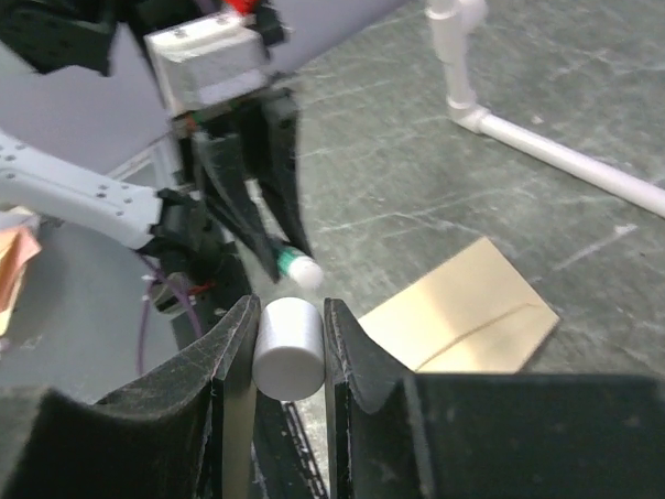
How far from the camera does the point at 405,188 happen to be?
64.1 cm

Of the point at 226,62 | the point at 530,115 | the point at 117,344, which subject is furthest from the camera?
the point at 117,344

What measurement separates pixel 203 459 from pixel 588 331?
517 mm

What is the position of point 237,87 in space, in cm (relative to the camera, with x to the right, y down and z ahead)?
(-4.5, -7.6, 22.3)

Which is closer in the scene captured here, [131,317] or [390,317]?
[390,317]

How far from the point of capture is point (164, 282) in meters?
0.68

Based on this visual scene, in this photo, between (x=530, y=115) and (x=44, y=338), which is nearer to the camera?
(x=530, y=115)

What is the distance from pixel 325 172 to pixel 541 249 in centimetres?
30.8

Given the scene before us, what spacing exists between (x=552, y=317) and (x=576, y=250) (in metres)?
0.08

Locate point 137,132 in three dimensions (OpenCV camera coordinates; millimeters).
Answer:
(-339, -202, 811)

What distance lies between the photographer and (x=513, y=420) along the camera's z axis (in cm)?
3.2

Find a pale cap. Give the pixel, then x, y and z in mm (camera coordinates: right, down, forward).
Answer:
(289,336), at (-11, 22, 121)

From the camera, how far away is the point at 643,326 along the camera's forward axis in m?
0.49

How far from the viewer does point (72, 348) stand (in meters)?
0.71

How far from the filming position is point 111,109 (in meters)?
0.76

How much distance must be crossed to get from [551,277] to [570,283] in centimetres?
2.1

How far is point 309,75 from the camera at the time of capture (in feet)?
2.59

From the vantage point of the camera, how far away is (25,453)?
0.03 metres
